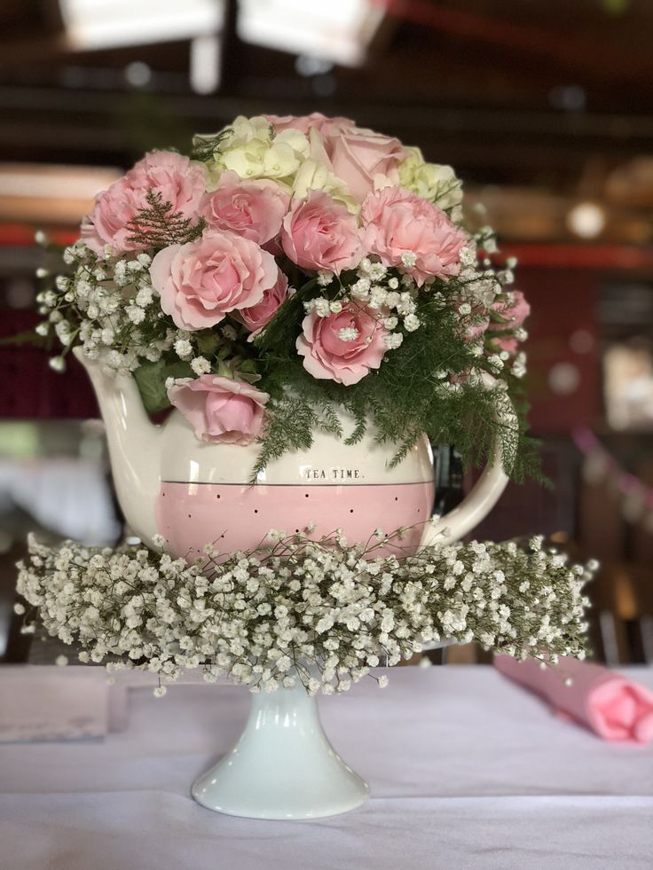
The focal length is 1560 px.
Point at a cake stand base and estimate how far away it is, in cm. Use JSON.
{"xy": [282, 766], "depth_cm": 89.7}
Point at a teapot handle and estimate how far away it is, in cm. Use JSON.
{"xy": [475, 497], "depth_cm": 93.2}
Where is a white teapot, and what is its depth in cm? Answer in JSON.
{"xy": [283, 489], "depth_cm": 86.1}
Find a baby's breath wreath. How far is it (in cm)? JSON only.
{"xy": [301, 605], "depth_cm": 80.7}
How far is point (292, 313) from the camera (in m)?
0.85
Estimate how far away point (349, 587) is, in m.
0.81
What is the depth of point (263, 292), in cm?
82.8
